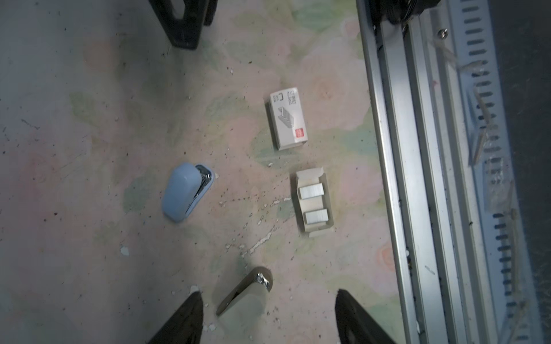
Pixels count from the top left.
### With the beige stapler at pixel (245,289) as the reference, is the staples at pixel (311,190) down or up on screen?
up

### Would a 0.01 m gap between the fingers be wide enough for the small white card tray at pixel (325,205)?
nope

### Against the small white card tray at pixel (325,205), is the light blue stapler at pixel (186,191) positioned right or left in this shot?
left

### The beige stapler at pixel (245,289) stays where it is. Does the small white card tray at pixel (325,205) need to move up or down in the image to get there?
down

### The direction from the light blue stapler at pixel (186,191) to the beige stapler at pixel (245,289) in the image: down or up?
down

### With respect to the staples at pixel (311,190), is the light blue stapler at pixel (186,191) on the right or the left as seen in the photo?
left

